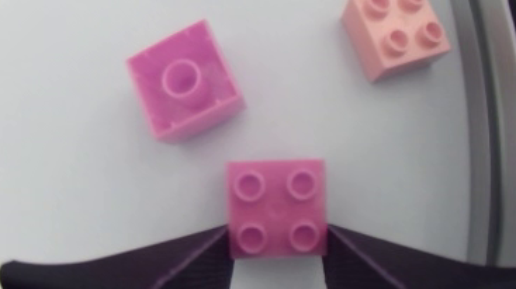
the peach brick at pixel (397, 32) depth:
10.3cm.
breadth of the pink four-stud brick at pixel (277, 208):
3.0cm.
